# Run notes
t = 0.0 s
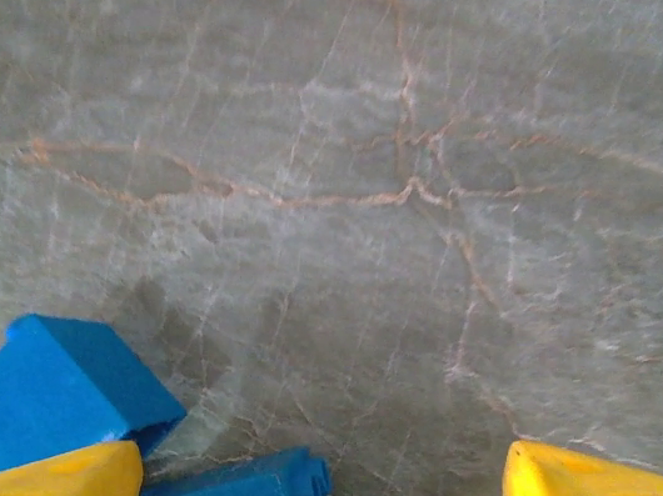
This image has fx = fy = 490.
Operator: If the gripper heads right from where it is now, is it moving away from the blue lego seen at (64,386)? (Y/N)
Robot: Y.
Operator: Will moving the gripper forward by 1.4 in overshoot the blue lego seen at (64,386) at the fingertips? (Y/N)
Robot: Y.
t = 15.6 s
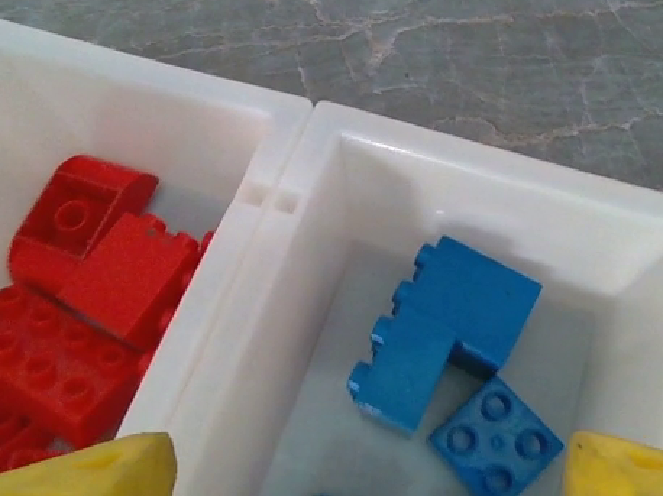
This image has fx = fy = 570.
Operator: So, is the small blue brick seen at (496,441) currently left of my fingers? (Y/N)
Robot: N.
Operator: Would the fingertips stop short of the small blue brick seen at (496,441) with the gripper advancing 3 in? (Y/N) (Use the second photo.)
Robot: N.
